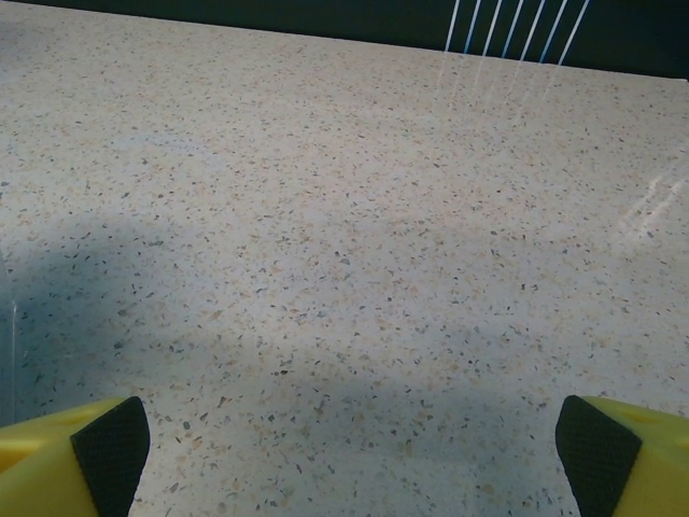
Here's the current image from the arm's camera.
Question: In this image, which is closer: point column 578, row 87 or point column 381, row 465?
Answer: Point column 381, row 465.

Question: What distance is point column 459, row 215 from the camera at?
Answer: Roughly 254 mm.

Question: Which object lies further away from the lens, point column 75, row 123 or point column 124, row 254?
Answer: Point column 75, row 123.

Question: Order point column 154, row 66 and point column 357, row 178 by distance to the camera: which is closest?
Answer: Point column 357, row 178.

Question: What is the distance between point column 459, row 215 and point column 357, row 178, measured point to point?
Answer: Roughly 68 mm.

Question: What is the distance between point column 75, row 123 and point column 124, row 254, measured point to point?
Answer: Roughly 138 mm.

